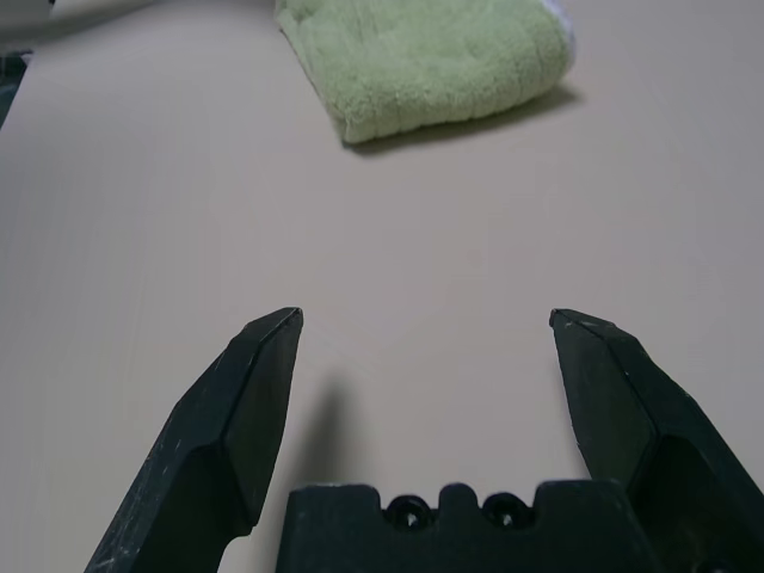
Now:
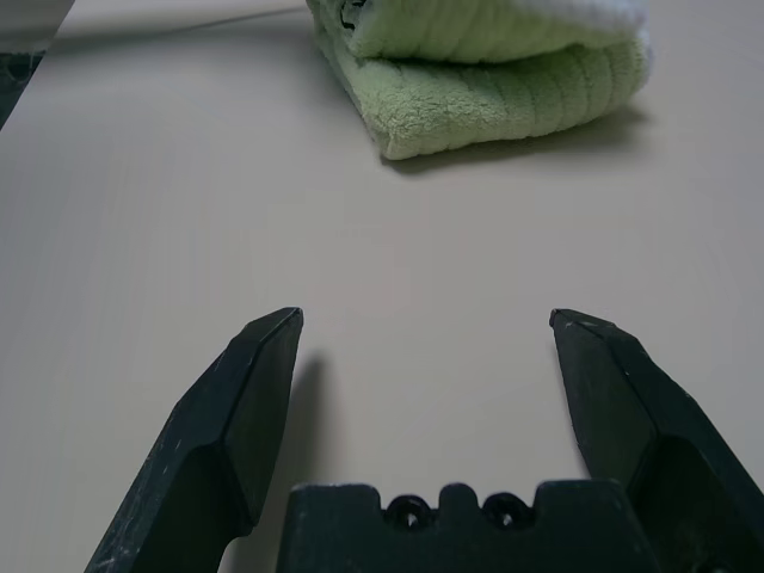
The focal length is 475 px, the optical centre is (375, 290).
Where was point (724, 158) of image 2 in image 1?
[642, 135]
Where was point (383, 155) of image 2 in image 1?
[343, 139]
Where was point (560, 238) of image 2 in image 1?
[492, 206]
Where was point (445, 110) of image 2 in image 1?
[394, 97]
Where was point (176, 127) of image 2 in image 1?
[160, 115]
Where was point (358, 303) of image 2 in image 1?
[318, 263]
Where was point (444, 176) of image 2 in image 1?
[397, 155]
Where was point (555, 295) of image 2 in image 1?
[483, 253]
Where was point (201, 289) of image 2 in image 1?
[185, 254]
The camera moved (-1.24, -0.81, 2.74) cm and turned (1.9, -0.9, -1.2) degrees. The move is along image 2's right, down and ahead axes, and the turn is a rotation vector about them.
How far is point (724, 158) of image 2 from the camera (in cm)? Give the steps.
Match in image 1: (642, 135)
Lens distortion: small
Corrected for the turn = (642, 135) rotated by (-1.9, 0.9, 1.2) degrees = (652, 157)
Parallax in x = 652 - 724 = -72 px
Pixels from centre = 652 - 375 = 277 px
Depth = (focal length × move right - pixels from centre × move ahead) / parallax = (475 × (-1.24) - 277 × 2.74) / (-72) = (-589 - 758.98) / (-72) = -1347.98 / (-72) = 18.7 cm
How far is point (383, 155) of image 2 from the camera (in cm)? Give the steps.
Match in image 1: (343, 139)
Lens distortion: small
Corrected for the turn = (343, 139) rotated by (-1.9, 0.9, 1.2) degrees = (354, 156)
Parallax in x = 354 - 383 = -29 px
Pixels from centre = 354 - 375 = -21 px
Depth = (focal length × move right - pixels from centre × move ahead) / parallax = (475 × (-1.24) - (-21) × 2.74) / (-29) = (-589 - (-57.54)) / (-29) = -531.46 / (-29) = 18.3 cm
